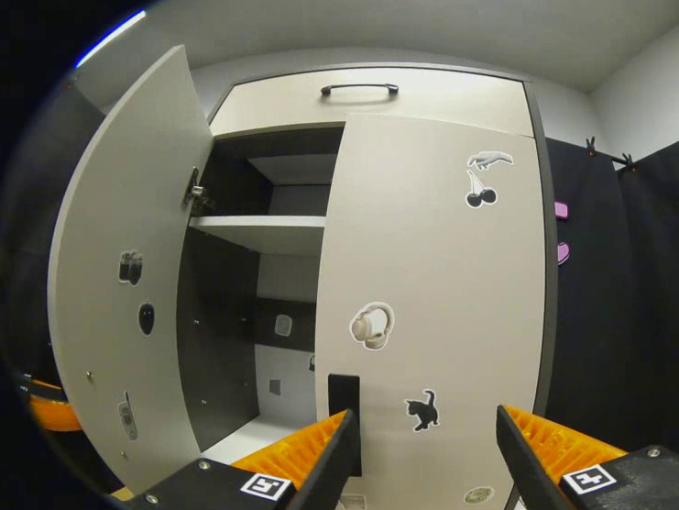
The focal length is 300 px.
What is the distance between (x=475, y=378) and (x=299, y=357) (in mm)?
480

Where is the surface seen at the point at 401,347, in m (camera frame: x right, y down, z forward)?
(0.059, 0.105, 0.276)

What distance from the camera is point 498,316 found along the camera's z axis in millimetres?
269

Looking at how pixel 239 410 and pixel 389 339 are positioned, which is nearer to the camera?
pixel 389 339

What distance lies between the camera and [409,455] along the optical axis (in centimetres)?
25.0

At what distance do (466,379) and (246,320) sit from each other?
53.7cm

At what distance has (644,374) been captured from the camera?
44.9cm

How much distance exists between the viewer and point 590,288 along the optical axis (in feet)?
1.969

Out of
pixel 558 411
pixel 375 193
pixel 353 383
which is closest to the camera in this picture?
pixel 353 383

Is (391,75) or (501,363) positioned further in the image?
(391,75)

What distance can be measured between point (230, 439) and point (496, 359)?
0.557 metres

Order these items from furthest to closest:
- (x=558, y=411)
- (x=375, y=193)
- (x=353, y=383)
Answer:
1. (x=558, y=411)
2. (x=375, y=193)
3. (x=353, y=383)

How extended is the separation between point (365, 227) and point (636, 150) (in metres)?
1.686

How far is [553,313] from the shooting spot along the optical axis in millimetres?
260

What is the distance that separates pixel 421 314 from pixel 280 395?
54.2 centimetres

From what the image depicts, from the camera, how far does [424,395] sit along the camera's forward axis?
263mm

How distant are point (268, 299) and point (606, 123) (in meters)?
2.099

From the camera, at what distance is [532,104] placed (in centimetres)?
32.2

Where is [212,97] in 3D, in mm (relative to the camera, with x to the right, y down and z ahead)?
(-1006, -1239, 1657)

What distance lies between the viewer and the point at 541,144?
0.302 metres

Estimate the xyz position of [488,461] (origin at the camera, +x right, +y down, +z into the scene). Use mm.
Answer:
(157, 284, 233)

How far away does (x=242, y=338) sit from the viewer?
637 mm
